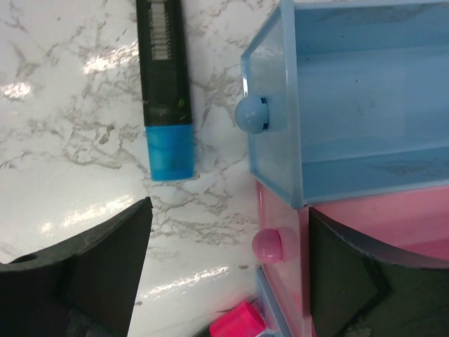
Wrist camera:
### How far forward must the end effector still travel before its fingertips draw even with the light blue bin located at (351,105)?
2.6 inches more.

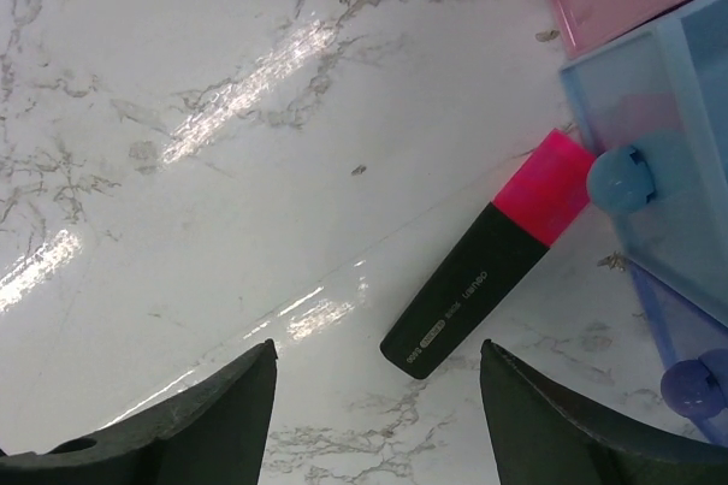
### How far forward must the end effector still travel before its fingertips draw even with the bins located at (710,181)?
0.2 inches more.

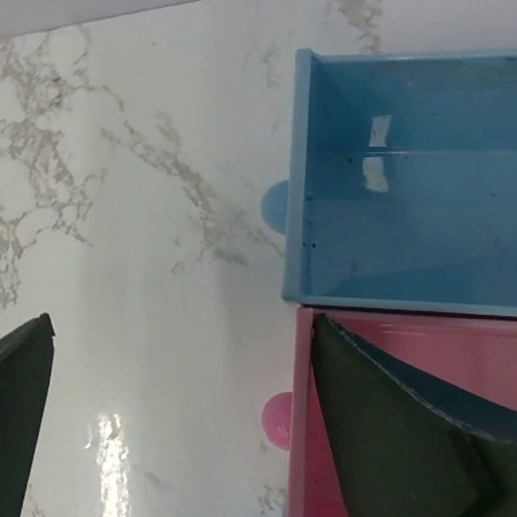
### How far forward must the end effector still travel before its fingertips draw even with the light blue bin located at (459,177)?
2.9 inches more.

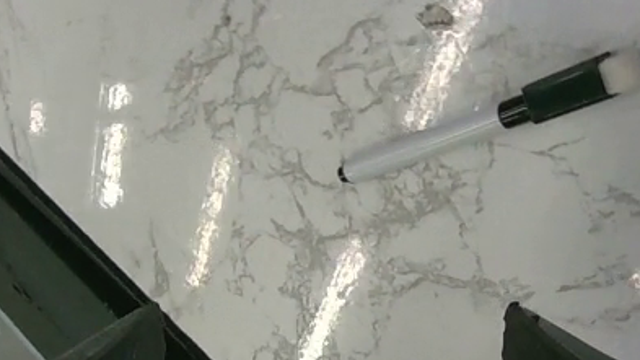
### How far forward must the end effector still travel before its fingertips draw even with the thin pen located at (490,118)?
3.0 inches more.

